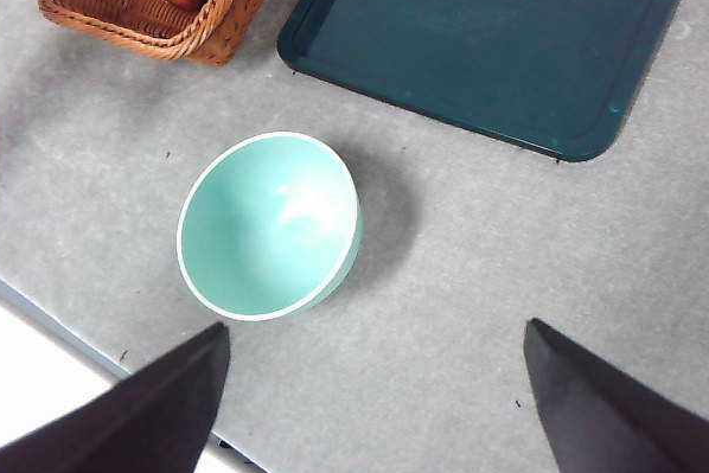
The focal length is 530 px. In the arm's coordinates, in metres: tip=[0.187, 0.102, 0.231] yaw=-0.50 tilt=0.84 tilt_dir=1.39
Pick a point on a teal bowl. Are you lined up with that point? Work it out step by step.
Teal bowl: pixel (270, 216)
Where the gripper would land if lowered straight down: (494, 404)
Error right in the image ≈ -0.146 m
Error up in the image ≈ 0.127 m
Image right, in the arm's axes = (cos(yaw), sin(yaw)) = (cos(-0.50), sin(-0.50)) = (0.878, -0.479)
Image up, in the arm's axes = (-sin(yaw), cos(yaw)) = (0.479, 0.878)
Move = error right × image right + error up × image up = -0.146 × (0.878, -0.479) + 0.127 × (0.479, 0.878) = (-0.067, 0.181) m
Target = tip + move = (0.187, 0.102) + (-0.067, 0.181) = (0.120, 0.283) m
Distance to move = √((-0.067)² + 0.181²) = 0.193 m
Lined up (within 0.02 m)? 0.193 ≥ 0.02, so no
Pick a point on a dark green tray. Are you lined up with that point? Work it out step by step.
Dark green tray: pixel (516, 36)
Where the gripper would land if lowered straight down: (494, 404)
Error right in the image ≈ 0.036 m
Error up in the image ≈ 0.243 m
Image right, in the arm's axes = (cos(yaw), sin(yaw)) = (cos(-0.50), sin(-0.50)) = (0.878, -0.479)
Image up, in the arm's axes = (-sin(yaw), cos(yaw)) = (0.479, 0.878)
Move = error right × image right + error up × image up = 0.036 × (0.878, -0.479) + 0.243 × (0.479, 0.878) = (0.148, 0.196) m
Target = tip + move = (0.187, 0.102) + (0.148, 0.196) = (0.335, 0.298) m
Distance to move = √(0.148² + 0.196²) = 0.246 m
Lined up (within 0.02 m)? 0.246 ≥ 0.02, so no
